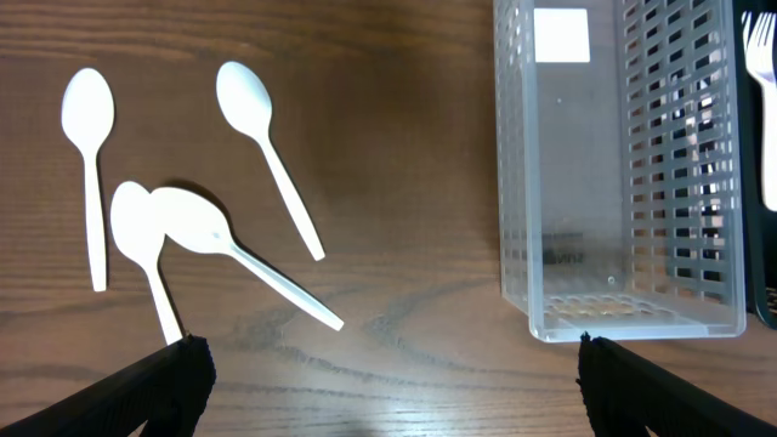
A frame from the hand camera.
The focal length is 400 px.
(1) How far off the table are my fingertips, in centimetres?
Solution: 21.0 cm
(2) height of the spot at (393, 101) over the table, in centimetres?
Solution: 0.0 cm
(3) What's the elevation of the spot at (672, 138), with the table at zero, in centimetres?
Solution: 5.3 cm
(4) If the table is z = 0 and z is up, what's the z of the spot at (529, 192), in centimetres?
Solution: 8.4 cm
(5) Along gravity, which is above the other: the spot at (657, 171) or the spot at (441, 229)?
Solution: the spot at (657, 171)
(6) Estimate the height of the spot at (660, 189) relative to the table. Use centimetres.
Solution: 4.0 cm
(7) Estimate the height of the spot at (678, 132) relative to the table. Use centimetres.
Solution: 5.5 cm
